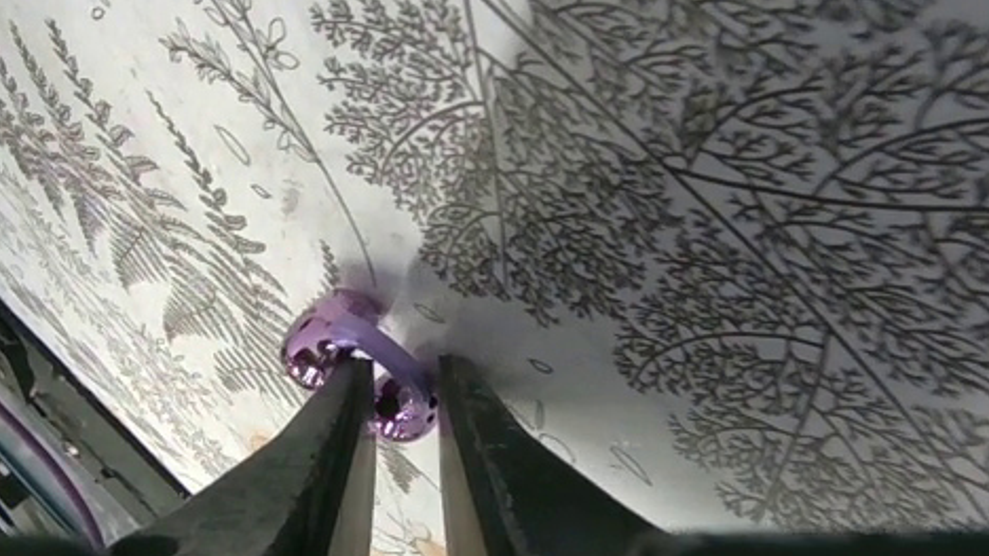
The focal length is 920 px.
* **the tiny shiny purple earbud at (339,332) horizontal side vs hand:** left
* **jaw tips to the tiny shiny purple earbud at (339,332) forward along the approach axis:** 0.6 cm
